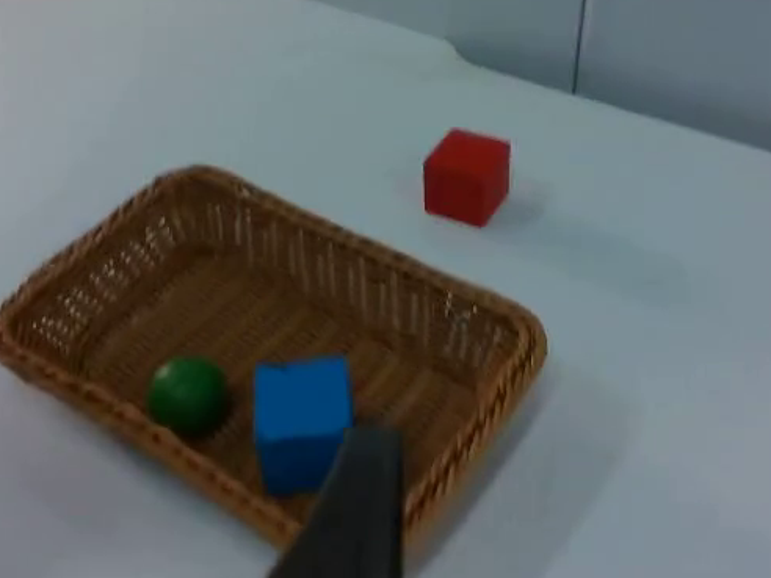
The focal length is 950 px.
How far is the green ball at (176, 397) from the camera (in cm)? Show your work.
Physical size ≈ 4.4 cm
Edges: (148, 397), (228, 397)
Size in the image = 228 - 148 = 80 px
Depth = focal length * physical size / size in the image = 950 * 4.4 / 80 = 52.2 cm
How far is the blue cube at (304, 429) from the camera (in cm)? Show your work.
Physical size ≈ 6.7 cm
Edges: (297, 363), (311, 490)
Size in the image = sqrt((311 - 297)^2 + (490 - 363)^2) = 128 px
Depth = focal length * physical size / size in the image = 950 * 6.7 / 128 = 49.7 cm
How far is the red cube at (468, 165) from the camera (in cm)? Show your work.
Physical size ≈ 6.5 cm
Edges: (455, 218), (477, 133)
Size in the image = sqrt((477 - 455)^2 + (218 - 133)^2) = 88 px
Depth = focal length * physical size / size in the image = 950 * 6.5 / 88 = 70.2 cm
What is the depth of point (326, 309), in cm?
61.4
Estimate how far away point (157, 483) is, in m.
0.535
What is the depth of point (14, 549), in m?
0.507
